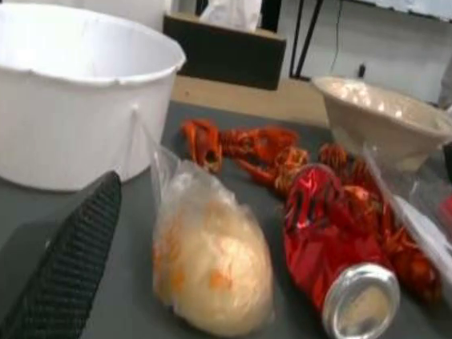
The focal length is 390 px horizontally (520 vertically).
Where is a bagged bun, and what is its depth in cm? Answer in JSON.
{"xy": [212, 255], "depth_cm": 25.8}
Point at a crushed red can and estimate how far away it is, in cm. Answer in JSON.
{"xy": [335, 262], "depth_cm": 28.6}
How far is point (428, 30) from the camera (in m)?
2.67
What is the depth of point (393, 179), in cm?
43.8
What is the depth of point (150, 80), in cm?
35.2
